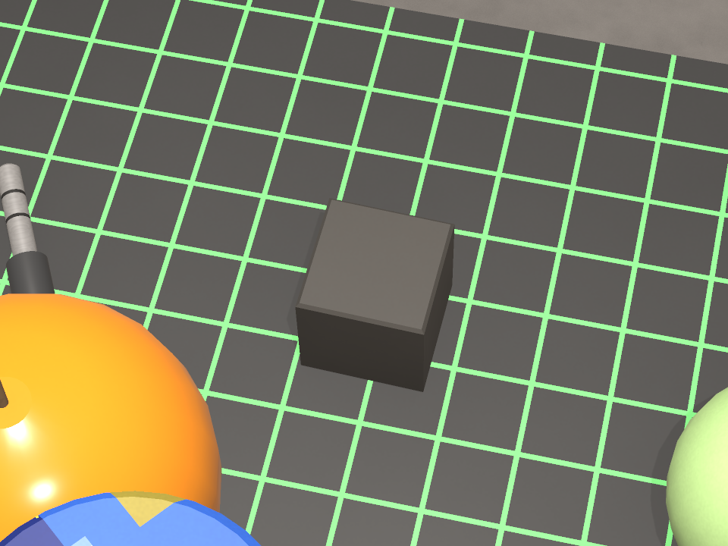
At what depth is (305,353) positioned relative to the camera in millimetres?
501

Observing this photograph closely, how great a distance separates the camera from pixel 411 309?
48.0cm

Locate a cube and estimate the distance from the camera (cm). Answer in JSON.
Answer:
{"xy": [375, 294], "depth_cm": 48.2}

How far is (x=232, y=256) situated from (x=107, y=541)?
18.5 cm

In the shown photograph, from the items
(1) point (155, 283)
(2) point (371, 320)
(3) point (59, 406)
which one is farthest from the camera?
(1) point (155, 283)

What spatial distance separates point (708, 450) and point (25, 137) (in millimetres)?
209

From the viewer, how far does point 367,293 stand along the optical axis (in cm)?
48.2

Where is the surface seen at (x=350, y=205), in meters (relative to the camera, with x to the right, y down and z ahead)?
(-0.003, -0.017, 0.495)

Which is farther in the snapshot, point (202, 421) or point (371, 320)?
point (371, 320)

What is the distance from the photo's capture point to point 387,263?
0.486 m

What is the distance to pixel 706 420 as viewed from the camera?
44.9cm

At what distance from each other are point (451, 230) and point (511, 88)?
0.073 metres

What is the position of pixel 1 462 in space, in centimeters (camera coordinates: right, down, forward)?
(-7.4, 3.9, 41.2)

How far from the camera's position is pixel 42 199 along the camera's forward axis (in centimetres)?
53.5

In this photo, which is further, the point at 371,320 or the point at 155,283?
the point at 155,283

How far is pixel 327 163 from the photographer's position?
53.9 cm

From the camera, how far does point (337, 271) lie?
485 millimetres

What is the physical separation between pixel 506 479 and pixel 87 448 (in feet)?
0.392
